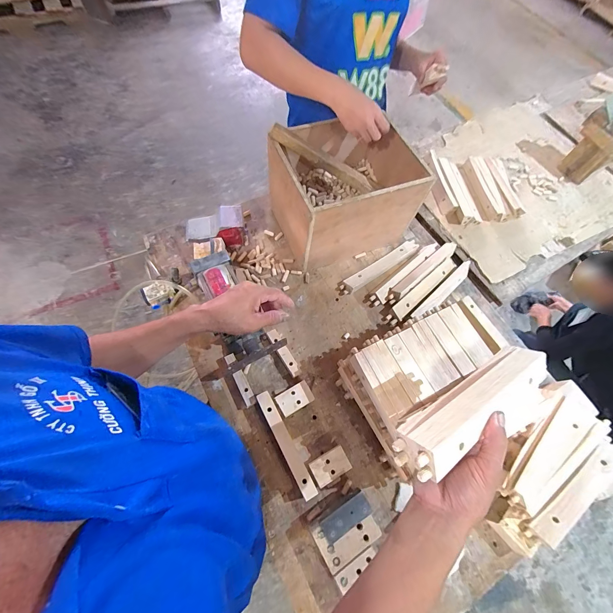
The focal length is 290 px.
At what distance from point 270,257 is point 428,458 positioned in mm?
631

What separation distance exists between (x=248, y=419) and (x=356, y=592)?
0.375m

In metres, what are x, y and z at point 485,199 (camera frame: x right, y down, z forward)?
(0.573, -0.344, 0.940)

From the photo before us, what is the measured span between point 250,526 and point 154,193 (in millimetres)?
1953

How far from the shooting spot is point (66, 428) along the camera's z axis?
0.741 ft

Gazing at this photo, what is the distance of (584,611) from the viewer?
1.176m

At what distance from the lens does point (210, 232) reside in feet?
2.505

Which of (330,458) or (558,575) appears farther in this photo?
(558,575)

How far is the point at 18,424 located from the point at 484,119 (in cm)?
153.5

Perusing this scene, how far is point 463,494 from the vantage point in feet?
1.029

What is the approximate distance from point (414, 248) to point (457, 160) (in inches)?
18.21

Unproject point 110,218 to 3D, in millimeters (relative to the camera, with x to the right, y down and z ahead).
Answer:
(-1214, -543, 1821)

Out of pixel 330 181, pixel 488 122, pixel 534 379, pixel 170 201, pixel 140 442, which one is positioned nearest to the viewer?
pixel 140 442

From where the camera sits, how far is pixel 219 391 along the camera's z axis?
0.674 meters

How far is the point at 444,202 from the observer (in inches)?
36.32

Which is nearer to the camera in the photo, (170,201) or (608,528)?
(608,528)

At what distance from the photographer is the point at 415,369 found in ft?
1.857

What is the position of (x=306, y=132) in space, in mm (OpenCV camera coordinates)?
(-1, -421, 708)

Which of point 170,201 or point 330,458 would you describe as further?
point 170,201

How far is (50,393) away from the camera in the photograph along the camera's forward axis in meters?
0.244

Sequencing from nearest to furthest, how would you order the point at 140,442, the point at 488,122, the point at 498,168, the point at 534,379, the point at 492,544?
the point at 140,442
the point at 534,379
the point at 492,544
the point at 498,168
the point at 488,122

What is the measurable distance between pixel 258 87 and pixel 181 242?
2.168 meters

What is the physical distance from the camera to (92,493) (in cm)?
20.3
